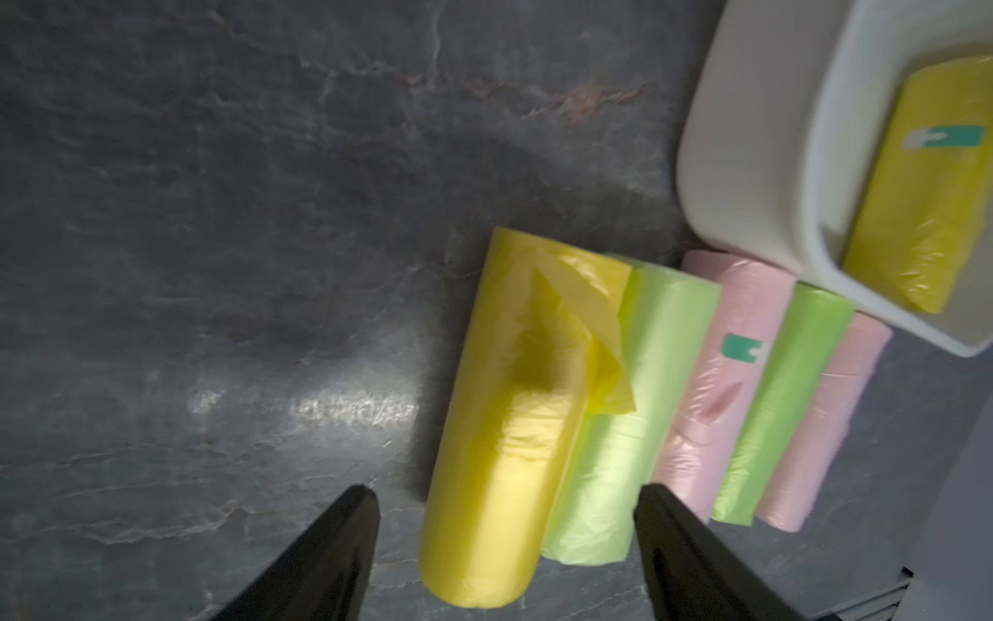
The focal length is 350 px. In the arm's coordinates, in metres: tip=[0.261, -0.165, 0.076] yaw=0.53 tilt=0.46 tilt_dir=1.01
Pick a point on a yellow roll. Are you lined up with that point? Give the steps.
Yellow roll: at (539, 367)
Spot straight below the gripper: (467, 442)
Gap right in the image ≈ 0.022 m
Gap up in the image ≈ 0.027 m
Image right, in the arm's axes = (cos(yaw), sin(yaw)) = (cos(0.53), sin(0.53)) = (0.863, 0.506)
Image up, in the arm's axes = (-sin(yaw), cos(yaw)) = (-0.506, 0.863)
Move = gap right * image right + gap up * image up = 0.022 * (0.863, 0.506) + 0.027 * (-0.506, 0.863) = (0.005, 0.034) m
New position = tip + move = (0.261, -0.165) + (0.005, 0.034) = (0.266, -0.131) m
Length of the move = sqrt(0.005^2 + 0.034^2) = 0.034 m
Lined up (within 0.02 m)? 0.034 >= 0.02, so no
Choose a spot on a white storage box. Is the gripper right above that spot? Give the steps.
White storage box: at (808, 68)
Spot straight below the gripper: (467, 442)
Gap right in the image ≈ 0.109 m
Gap up in the image ≈ 0.113 m
Image right, in the arm's axes = (cos(yaw), sin(yaw)) = (cos(0.53), sin(0.53)) = (0.863, 0.506)
Image up, in the arm's axes = (-sin(yaw), cos(yaw)) = (-0.506, 0.863)
Move = gap right * image right + gap up * image up = 0.109 * (0.863, 0.506) + 0.113 * (-0.506, 0.863) = (0.037, 0.153) m
New position = tip + move = (0.261, -0.165) + (0.037, 0.153) = (0.298, -0.012) m
Length of the move = sqrt(0.037^2 + 0.153^2) = 0.157 m
Lined up (within 0.02 m)? 0.157 >= 0.02, so no
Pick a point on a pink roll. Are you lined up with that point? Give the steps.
Pink roll: at (756, 285)
Spot straight below the gripper: (467, 442)
Gap right in the image ≈ 0.129 m
Gap up in the image ≈ 0.043 m
Image right, in the arm's axes = (cos(yaw), sin(yaw)) = (cos(0.53), sin(0.53)) = (0.863, 0.506)
Image up, in the arm's axes = (-sin(yaw), cos(yaw)) = (-0.506, 0.863)
Move = gap right * image right + gap up * image up = 0.129 * (0.863, 0.506) + 0.043 * (-0.506, 0.863) = (0.090, 0.102) m
New position = tip + move = (0.261, -0.165) + (0.090, 0.102) = (0.351, -0.063) m
Length of the move = sqrt(0.090^2 + 0.102^2) = 0.136 m
Lined up (within 0.02 m)? 0.136 >= 0.02, so no
